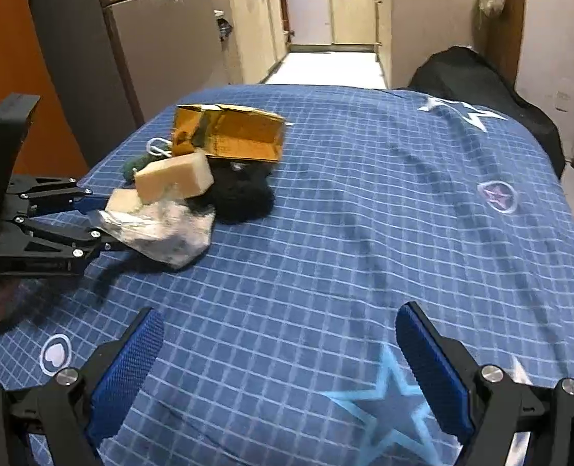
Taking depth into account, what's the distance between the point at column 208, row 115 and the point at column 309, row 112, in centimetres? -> Estimated: 20.4 centimetres.
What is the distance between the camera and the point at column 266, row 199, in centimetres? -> Close to 26.9 centimetres.
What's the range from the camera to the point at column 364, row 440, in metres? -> Approximately 0.140 metres.
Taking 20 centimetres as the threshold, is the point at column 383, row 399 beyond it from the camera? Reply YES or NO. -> NO.
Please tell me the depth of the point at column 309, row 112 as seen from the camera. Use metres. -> 0.411 metres, roughly.
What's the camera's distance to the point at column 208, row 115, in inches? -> I'd estimate 9.6 inches.
